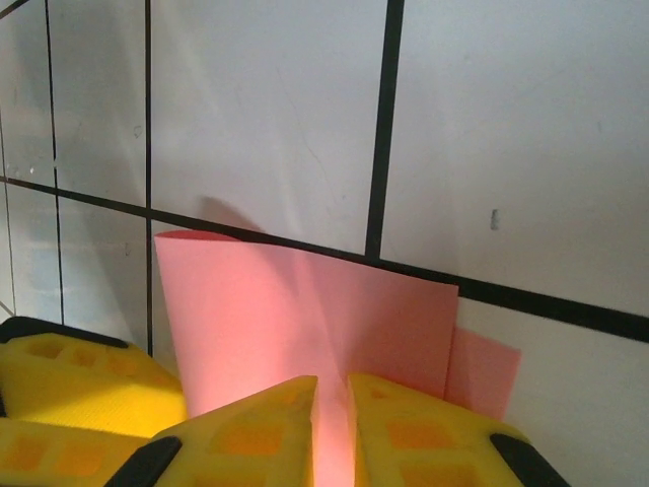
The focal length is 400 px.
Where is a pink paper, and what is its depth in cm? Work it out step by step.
Pixel: (483, 367)
Edge pixels: (449, 365), (512, 384)
Span in pixels = sqrt((512 - 449)^2 + (384 - 365)^2) = 66 px
Physical span: about 1.2 cm
Distance = focal length * physical span / span in pixels = 400 * 1.2 / 66 = 7.3 cm
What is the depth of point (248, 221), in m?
0.11
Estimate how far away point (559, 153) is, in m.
0.06
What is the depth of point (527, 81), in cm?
6.6
